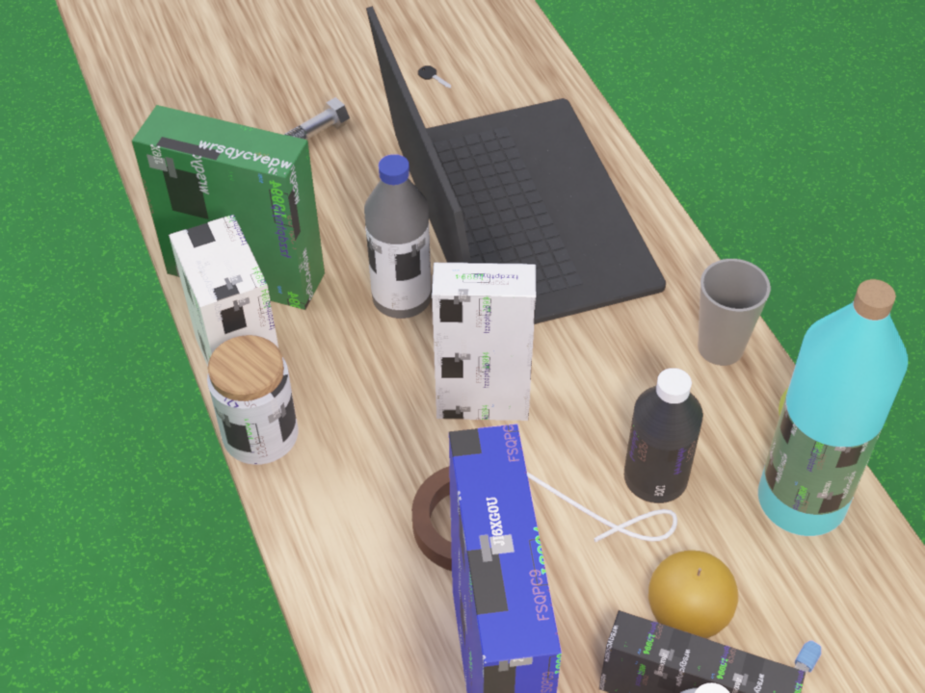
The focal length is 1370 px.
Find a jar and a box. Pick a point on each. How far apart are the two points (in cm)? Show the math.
Jar: pixel (252, 399), depth ≈ 128.6 cm
Box: pixel (239, 184), depth ≈ 136.5 cm
Gap in the image plane ≈ 21.4 cm
Depth gap = 136.5 - 128.6 = 7.9 cm
Straight-line distance = √(gap in the image plane² + depth gap²) = √(21.4² + 7.9²) = 22.8 cm
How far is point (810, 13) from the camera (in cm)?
318.5
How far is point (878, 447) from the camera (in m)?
2.440
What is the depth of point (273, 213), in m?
1.383
